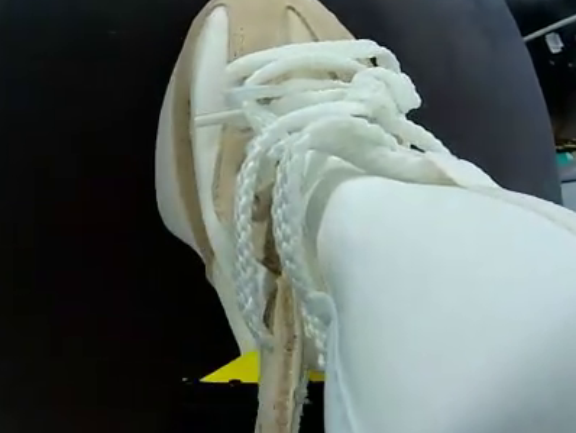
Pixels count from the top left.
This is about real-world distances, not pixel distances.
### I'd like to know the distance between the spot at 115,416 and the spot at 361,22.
Approx. 30.1 cm

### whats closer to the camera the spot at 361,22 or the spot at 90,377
The spot at 90,377

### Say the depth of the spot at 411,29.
Approx. 20.9 cm

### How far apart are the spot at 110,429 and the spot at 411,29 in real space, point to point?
Approx. 35.4 cm

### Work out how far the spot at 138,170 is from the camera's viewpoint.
Approx. 13.7 cm

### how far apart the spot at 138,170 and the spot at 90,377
Approx. 11.2 cm

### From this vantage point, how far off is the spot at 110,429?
Approx. 11.7 cm

